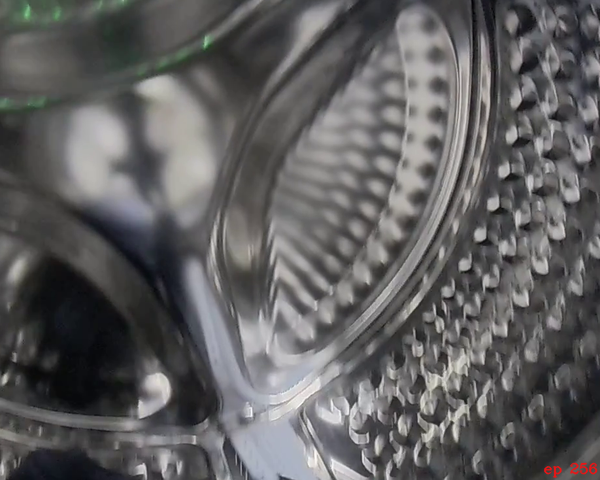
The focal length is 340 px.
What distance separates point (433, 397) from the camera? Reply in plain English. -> Point (433, 397) is at a depth of 24.0 centimetres.
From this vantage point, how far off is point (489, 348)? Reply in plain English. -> Seen from the camera, point (489, 348) lies at a depth of 22.4 centimetres.
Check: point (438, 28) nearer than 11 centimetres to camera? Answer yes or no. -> no
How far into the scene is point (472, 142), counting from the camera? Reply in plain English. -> The range from the camera to point (472, 142) is 25.4 centimetres.
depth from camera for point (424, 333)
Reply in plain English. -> Point (424, 333) sits 27.2 centimetres from the camera.
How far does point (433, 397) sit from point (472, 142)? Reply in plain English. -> The distance separating point (472, 142) and point (433, 397) is roughly 19.6 centimetres.
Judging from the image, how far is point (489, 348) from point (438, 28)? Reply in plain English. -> A string stretched from point (489, 348) to point (438, 28) would measure 22.2 centimetres.
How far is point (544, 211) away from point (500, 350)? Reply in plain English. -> The straight-line distance between point (544, 211) and point (500, 350) is 9.8 centimetres.
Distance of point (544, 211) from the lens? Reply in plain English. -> The distance from the camera to point (544, 211) is 21.1 centimetres.
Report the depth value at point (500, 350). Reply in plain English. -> The estimated depth of point (500, 350) from the camera is 21.7 centimetres.
